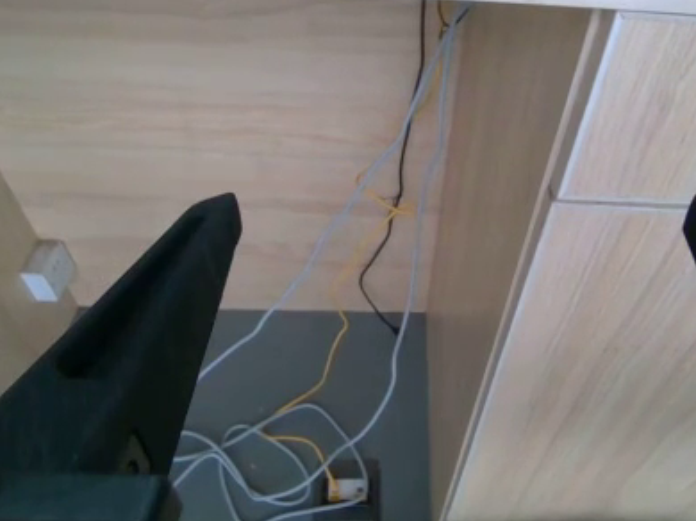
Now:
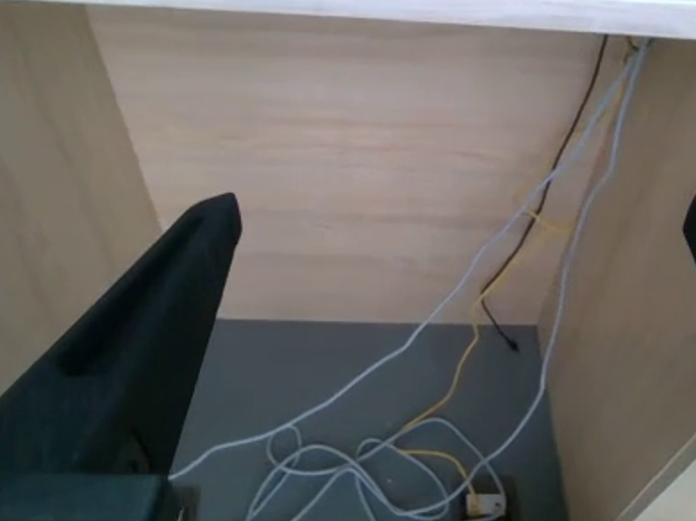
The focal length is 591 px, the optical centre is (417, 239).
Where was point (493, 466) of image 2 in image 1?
[358, 451]
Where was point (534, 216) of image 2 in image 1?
[390, 201]
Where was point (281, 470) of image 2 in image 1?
hidden
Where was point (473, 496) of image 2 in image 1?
[333, 481]
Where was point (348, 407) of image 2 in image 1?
[221, 392]
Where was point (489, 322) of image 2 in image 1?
[369, 309]
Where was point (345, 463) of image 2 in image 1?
[209, 448]
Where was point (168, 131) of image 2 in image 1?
[8, 113]
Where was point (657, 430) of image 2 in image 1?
[459, 412]
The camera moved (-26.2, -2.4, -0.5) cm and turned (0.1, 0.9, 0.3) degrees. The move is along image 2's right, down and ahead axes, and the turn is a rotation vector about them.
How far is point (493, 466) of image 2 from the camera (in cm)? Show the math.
Same point in image 1: (358, 451)
Lens distortion: small
With the camera's turn undone = (358, 451) rotated by (-0.1, -0.9, -0.3) degrees = (350, 453)
Parallax in x = 350 − 493 = -143 px
Pixels from centre = 350 − 417 = -67 px
Depth = (focal length × move right − pixels from centre × move ahead) / parallax = (591 × (-26.2) − (-67) × (-0.5)) / (-143) = (-15484.2 − 33.5) / (-143) = -15517.7 / (-143) = 108.5 cm
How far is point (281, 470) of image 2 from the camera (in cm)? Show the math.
Same point in image 1: hidden, so can't triangulate
Depth by eye ≈ 106.6 cm
